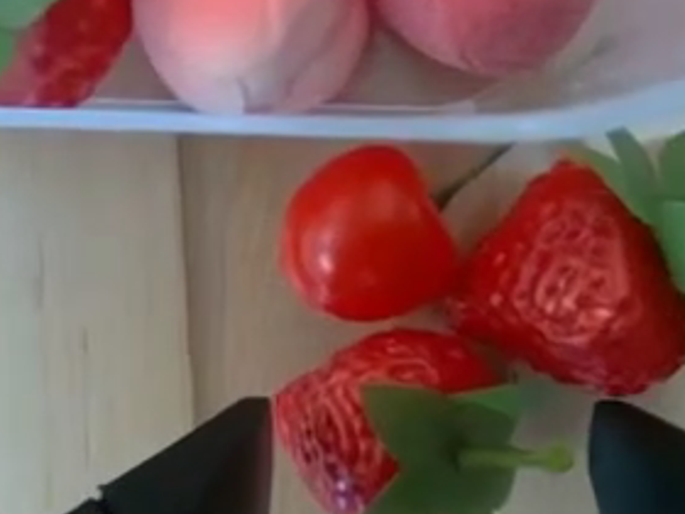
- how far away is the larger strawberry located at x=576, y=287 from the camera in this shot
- About 0.098 m.
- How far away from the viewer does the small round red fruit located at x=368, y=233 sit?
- About 0.103 m.
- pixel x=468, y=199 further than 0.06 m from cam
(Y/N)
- Y.
